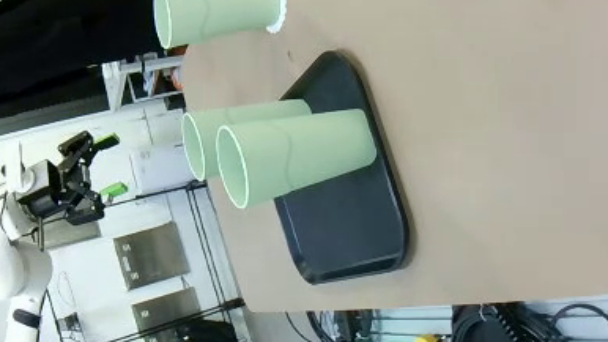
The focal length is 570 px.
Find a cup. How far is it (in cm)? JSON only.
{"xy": [268, 159], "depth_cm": 54.6}
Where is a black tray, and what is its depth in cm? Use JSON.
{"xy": [345, 223], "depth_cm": 73.1}
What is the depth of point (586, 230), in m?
0.40
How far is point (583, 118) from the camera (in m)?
0.38
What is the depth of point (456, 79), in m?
0.48
